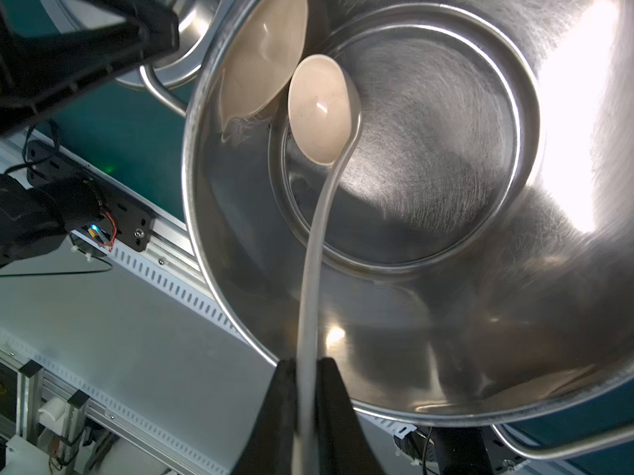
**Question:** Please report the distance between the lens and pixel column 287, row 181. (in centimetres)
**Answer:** The estimated depth of pixel column 287, row 181 from the camera is 31.0 cm.

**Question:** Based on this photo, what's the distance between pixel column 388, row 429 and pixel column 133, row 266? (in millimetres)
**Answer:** Taking depth into account, pixel column 388, row 429 and pixel column 133, row 266 are 469 mm apart.

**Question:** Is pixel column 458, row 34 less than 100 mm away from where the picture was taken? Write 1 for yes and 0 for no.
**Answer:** 0

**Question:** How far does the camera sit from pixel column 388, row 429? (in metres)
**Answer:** The distance between the lens and pixel column 388, row 429 is 0.446 m.

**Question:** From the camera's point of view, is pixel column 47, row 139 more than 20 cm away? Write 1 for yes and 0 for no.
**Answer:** 1

